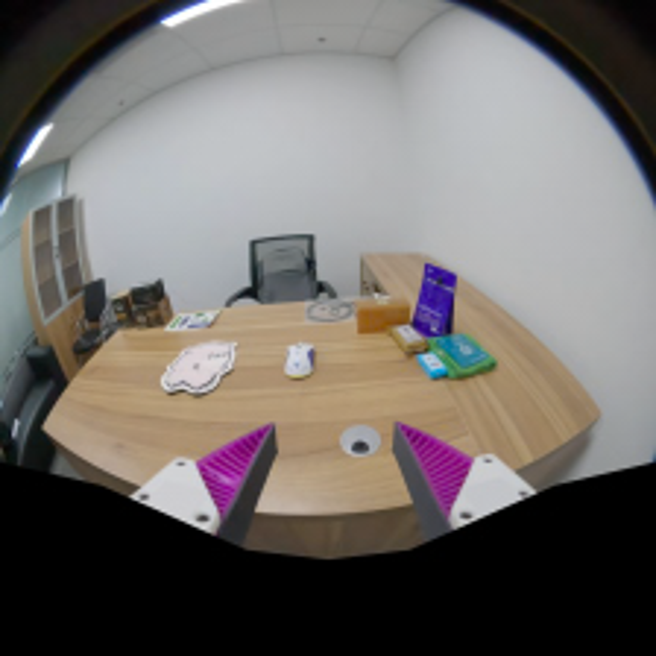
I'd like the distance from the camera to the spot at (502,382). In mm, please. 492 millimeters, roughly.
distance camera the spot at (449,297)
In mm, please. Around 628 millimeters.
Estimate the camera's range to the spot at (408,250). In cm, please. Somewhere near 194.6 centimeters.
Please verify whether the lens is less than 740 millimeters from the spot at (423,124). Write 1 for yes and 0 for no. 0
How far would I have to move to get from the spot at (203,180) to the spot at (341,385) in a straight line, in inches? approx 77.6 inches
